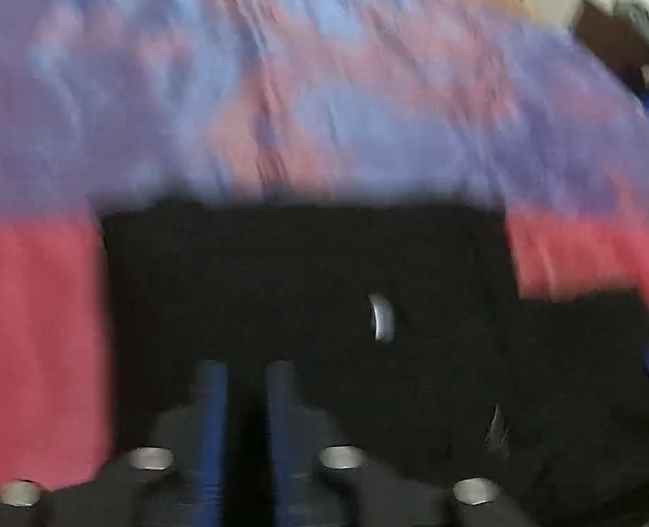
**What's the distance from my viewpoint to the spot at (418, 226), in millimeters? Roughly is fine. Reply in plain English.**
279 millimetres or so.

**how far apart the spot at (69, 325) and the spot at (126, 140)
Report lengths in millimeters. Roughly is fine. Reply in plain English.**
roughly 168 millimetres

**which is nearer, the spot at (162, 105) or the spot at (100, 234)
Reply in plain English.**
Looks like the spot at (100, 234).

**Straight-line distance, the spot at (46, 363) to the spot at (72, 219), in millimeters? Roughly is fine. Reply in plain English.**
It's about 106 millimetres.

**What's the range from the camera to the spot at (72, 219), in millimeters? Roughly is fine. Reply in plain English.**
Looks like 248 millimetres.

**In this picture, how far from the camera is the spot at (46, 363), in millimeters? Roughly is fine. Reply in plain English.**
Its depth is about 186 millimetres.

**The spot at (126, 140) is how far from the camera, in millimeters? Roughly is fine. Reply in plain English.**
It's about 306 millimetres away.

